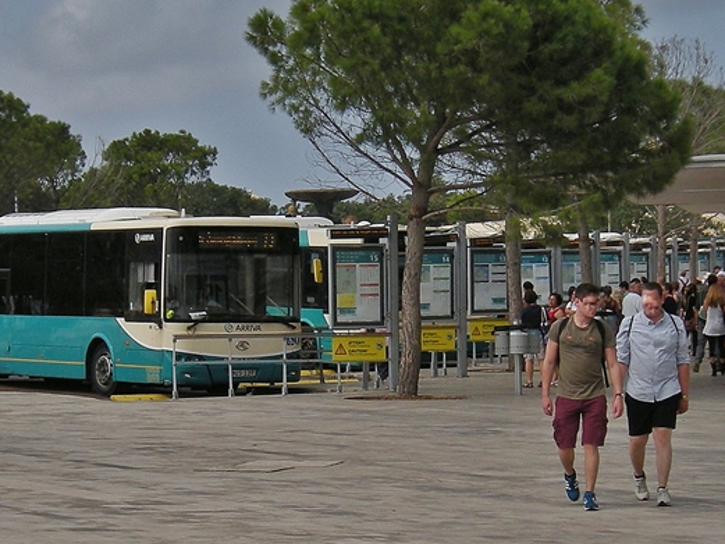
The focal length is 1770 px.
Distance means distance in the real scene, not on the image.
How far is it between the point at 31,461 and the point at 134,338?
12.1 metres

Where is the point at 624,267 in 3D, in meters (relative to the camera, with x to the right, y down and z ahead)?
(7.67, -0.12, 51.92)

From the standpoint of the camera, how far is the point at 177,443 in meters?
20.8

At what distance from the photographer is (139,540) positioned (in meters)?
12.7

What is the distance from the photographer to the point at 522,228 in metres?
36.1

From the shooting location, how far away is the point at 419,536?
12.8 metres

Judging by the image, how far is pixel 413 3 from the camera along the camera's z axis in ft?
90.3

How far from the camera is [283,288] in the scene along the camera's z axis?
31287 mm

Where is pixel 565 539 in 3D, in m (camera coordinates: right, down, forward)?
(1.46, 1.91, 12.61)

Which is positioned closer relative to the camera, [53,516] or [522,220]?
[53,516]

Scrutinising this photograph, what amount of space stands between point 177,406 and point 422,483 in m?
11.3

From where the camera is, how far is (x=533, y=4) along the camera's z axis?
2782 cm

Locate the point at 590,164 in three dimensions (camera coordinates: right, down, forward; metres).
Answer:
(3.66, -1.71, 28.45)

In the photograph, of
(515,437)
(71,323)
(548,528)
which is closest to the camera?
(548,528)

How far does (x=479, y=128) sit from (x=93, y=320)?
8.07m

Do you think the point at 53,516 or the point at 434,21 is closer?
the point at 53,516

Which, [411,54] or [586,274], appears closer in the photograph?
[411,54]

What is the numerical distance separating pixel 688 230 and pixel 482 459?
53.6 m

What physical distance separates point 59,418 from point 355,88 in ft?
23.8

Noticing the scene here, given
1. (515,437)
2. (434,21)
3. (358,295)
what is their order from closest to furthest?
1. (515,437)
2. (434,21)
3. (358,295)

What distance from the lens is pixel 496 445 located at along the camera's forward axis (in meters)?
20.3

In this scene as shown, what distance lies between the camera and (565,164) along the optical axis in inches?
1114

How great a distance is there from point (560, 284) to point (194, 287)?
20.8 meters
